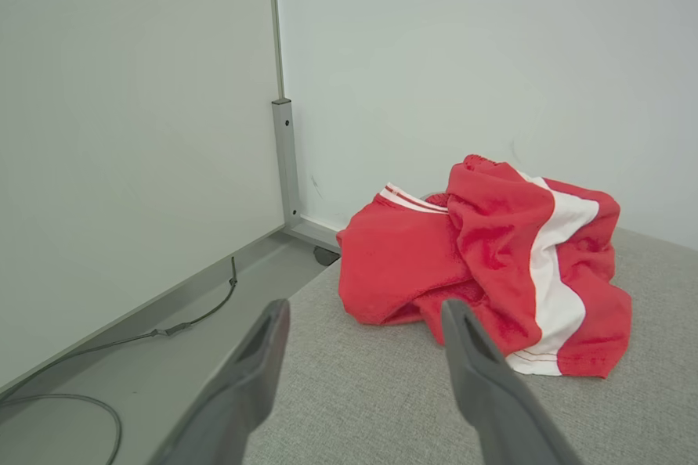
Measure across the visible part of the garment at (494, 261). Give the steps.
Actual span ≈ 25.2 cm
Endpoints: (351, 219), (632, 303)
Span in pixels = √((632 − 351)² + (303 − 219)²) = 293 px
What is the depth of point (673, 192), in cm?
54.9
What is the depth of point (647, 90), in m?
0.512
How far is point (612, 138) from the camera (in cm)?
56.1
